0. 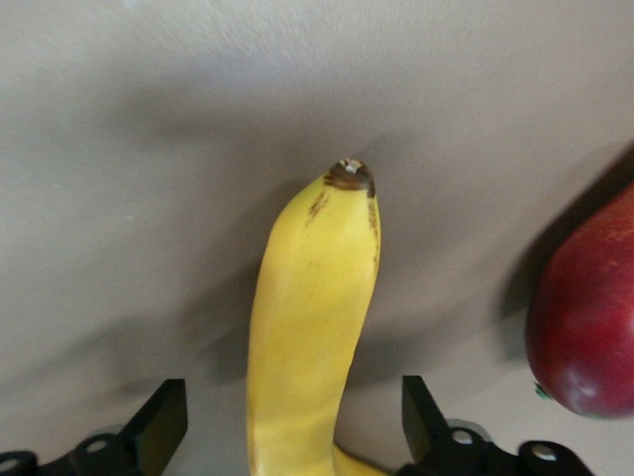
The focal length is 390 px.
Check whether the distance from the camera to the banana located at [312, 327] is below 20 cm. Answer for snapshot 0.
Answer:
Yes
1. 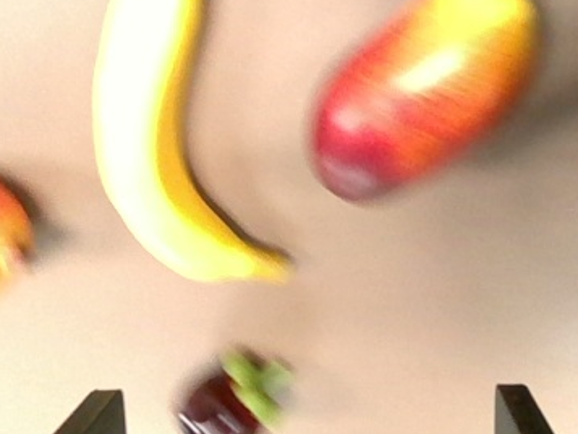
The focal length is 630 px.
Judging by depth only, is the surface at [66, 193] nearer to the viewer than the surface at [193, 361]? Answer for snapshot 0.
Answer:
Yes
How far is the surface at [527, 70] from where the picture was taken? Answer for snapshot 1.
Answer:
24 cm
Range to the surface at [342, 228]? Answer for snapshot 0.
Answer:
11 cm
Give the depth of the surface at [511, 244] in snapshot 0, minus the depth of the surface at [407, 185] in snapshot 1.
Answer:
-11 cm
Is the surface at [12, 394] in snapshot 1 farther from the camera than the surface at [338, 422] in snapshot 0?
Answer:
Yes
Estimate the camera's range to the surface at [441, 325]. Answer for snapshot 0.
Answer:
17 cm
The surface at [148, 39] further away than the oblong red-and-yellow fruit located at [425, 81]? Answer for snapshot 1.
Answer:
Yes
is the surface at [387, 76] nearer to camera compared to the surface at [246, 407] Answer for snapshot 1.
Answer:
Yes
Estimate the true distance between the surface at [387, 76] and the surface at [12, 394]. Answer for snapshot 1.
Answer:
45 cm
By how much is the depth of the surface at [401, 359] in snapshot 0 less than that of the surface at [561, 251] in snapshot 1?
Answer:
15 cm
